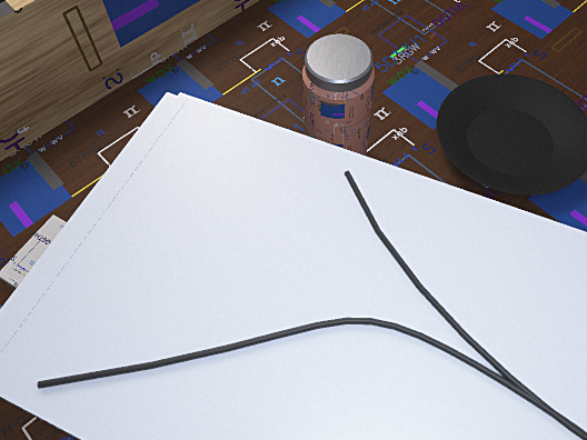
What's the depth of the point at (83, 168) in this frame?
~64.8 centimeters
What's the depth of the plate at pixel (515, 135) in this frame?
~64.0 centimeters
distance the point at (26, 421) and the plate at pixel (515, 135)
~55.5 centimeters
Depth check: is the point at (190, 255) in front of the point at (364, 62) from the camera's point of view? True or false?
True
